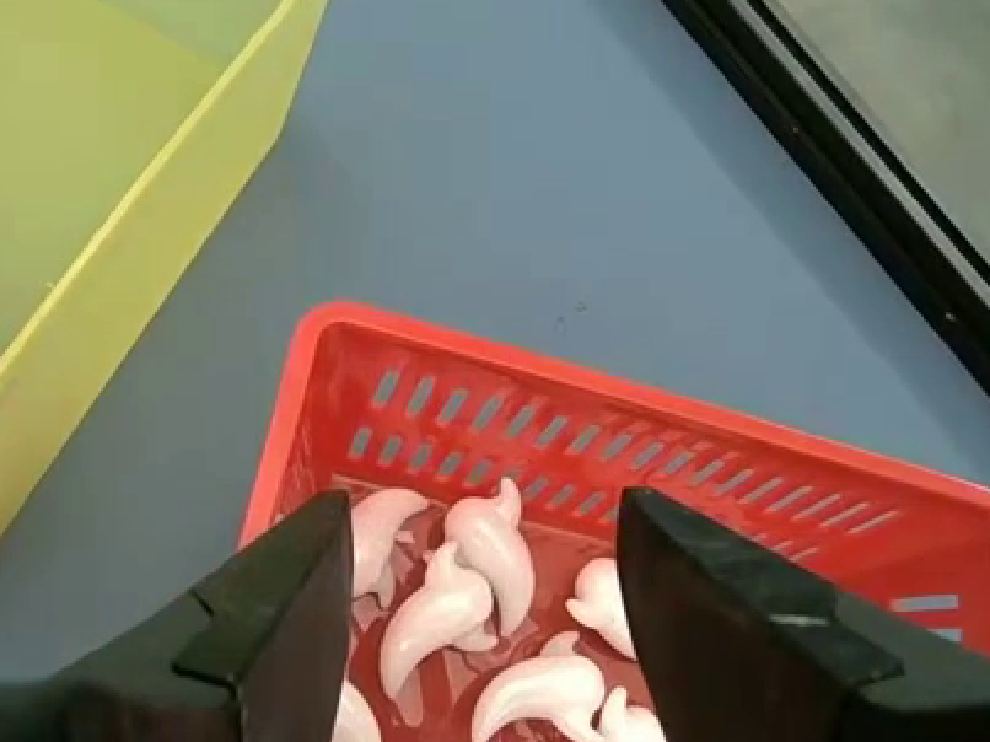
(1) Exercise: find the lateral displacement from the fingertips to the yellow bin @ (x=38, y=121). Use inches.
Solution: Should be 4.2 inches to the left.
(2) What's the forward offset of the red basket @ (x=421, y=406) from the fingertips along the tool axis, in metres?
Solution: Approx. 0.057 metres.
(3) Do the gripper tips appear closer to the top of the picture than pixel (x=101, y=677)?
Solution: Yes.
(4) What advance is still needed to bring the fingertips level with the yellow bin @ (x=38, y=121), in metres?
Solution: Approximately 0.120 metres.
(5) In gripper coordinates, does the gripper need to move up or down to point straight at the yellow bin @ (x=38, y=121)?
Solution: Move the gripper up.
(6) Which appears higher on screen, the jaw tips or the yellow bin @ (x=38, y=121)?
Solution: The yellow bin @ (x=38, y=121) is higher in the 2D image.
